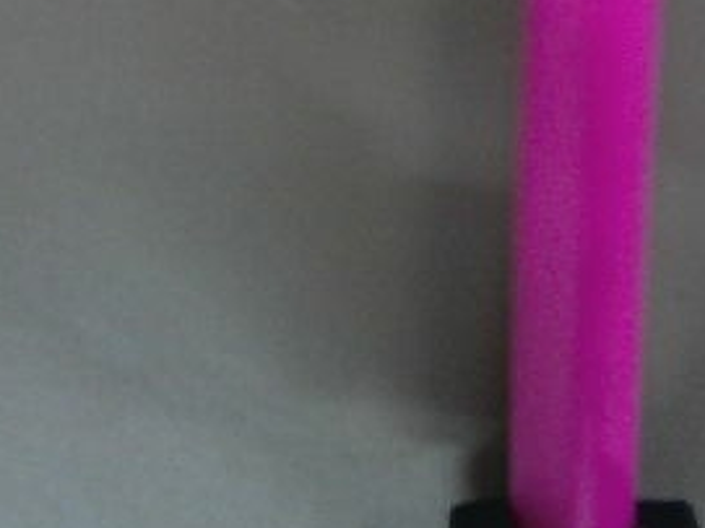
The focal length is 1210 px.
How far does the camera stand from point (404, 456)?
0.16 metres

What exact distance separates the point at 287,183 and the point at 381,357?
0.03 meters

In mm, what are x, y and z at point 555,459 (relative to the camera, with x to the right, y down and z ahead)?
(24, 23, 143)

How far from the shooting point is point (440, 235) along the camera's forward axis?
0.496 feet

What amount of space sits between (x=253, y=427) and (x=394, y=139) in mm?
41

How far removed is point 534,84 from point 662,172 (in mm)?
24

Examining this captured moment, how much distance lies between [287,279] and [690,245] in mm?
51

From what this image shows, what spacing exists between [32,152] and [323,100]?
3.5cm

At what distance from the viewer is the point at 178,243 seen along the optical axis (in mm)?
152

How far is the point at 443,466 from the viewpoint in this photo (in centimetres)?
16.1

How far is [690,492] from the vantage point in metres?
0.16

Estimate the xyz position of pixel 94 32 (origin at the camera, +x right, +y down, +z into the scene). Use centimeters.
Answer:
(-3.0, -2.7, 14.4)

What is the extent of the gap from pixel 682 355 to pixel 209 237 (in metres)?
0.06

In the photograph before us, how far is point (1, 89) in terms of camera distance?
146 millimetres

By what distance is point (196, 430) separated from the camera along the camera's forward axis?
15.9cm

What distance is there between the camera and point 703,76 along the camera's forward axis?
146 mm

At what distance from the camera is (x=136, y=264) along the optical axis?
0.15 meters

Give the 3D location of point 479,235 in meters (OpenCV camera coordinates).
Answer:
(0.016, -0.004, 0.151)
